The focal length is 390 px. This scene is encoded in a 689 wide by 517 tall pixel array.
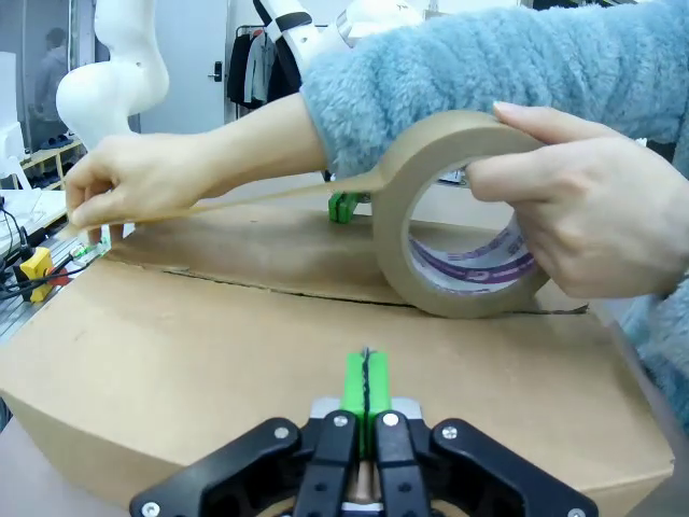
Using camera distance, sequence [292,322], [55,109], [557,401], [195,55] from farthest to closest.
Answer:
[195,55], [55,109], [292,322], [557,401]

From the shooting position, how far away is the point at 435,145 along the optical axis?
0.593ft

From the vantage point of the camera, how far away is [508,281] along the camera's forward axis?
0.701ft

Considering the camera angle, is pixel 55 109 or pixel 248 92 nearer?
pixel 55 109

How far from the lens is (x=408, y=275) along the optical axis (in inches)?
8.20

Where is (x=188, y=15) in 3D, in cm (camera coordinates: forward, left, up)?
(296.5, 152.1, 246.8)

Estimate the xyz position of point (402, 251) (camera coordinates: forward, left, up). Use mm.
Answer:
(203, -31, 9)

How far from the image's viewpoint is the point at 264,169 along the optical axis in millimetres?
252

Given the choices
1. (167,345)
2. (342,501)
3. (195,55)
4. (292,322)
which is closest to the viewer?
(342,501)

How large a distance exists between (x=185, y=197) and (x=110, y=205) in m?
0.062

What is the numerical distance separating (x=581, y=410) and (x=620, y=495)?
0.048 meters

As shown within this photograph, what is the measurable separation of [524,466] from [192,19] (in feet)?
13.493

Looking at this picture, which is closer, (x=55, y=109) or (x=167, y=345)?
(x=167, y=345)

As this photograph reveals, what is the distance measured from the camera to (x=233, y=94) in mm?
3400

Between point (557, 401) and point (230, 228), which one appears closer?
point (557, 401)

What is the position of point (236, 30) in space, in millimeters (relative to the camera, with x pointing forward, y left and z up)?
(3204, 1074, 2356)

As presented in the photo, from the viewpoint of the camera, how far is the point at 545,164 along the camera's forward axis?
0.157m

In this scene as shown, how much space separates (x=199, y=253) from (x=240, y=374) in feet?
0.424

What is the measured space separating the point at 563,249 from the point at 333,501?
15.4 cm

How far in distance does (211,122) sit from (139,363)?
12.793ft

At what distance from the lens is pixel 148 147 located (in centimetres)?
23.8

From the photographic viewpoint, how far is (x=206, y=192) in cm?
25.2

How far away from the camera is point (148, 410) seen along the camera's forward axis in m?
0.140
